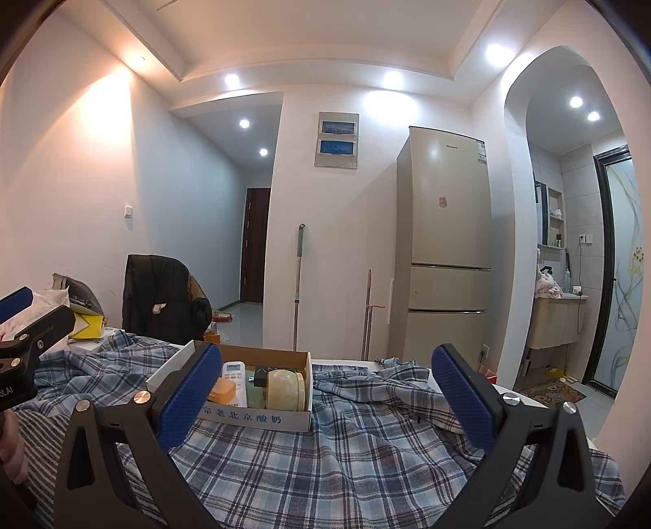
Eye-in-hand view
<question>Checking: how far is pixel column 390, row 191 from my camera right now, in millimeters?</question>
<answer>1736 mm</answer>
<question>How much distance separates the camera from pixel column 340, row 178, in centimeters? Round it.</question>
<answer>176 cm</answer>
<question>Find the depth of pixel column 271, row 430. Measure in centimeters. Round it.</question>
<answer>28 cm</answer>
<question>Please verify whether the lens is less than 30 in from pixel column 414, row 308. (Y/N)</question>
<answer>N</answer>
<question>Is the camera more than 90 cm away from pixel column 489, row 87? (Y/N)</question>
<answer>Y</answer>
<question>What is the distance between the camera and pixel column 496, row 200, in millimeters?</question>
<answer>1482 mm</answer>
